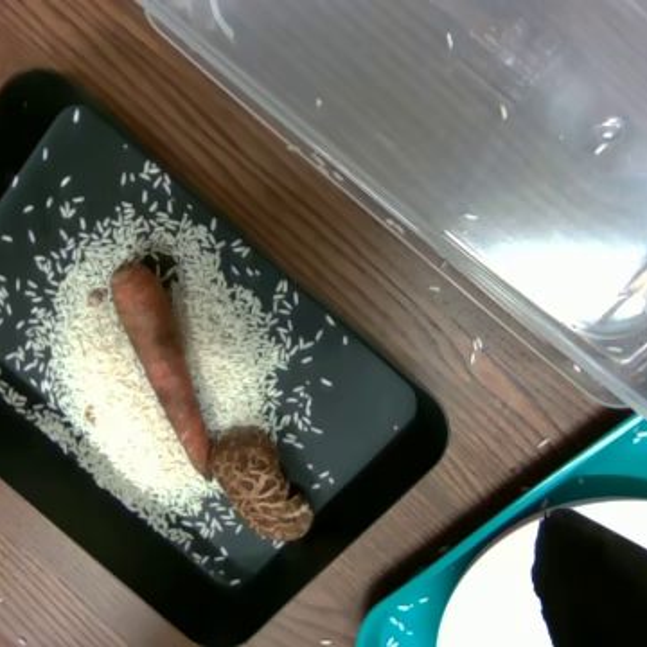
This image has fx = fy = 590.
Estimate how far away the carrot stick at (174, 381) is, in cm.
31.3
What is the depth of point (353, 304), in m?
0.31
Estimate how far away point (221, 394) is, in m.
0.32
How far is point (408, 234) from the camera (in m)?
0.30
